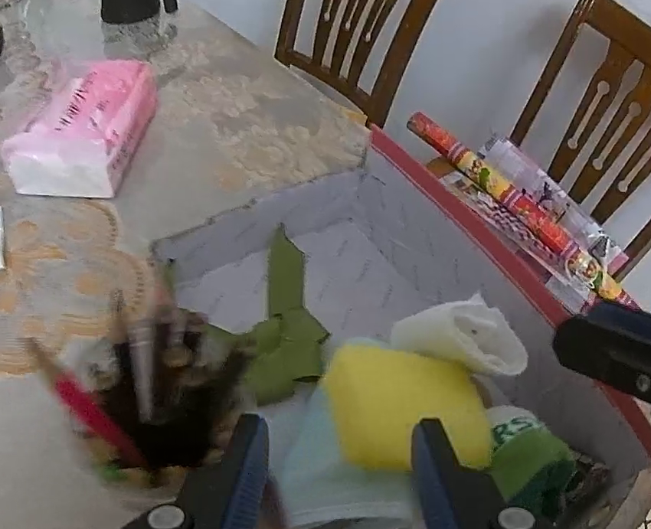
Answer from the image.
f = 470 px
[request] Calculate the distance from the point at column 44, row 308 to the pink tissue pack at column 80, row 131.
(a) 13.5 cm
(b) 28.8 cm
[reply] (a)
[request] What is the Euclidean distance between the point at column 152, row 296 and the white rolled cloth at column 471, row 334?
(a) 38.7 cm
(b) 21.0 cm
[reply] (b)
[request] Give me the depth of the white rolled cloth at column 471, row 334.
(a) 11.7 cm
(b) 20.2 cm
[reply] (b)
